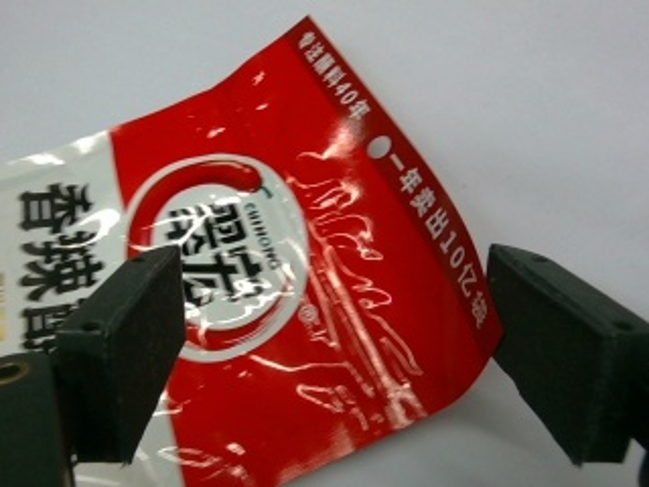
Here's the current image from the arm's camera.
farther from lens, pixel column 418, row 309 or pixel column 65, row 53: pixel column 65, row 53
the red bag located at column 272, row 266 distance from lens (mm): 139
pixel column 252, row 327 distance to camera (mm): 130
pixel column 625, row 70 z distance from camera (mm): 184
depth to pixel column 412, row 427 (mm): 118
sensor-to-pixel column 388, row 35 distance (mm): 209
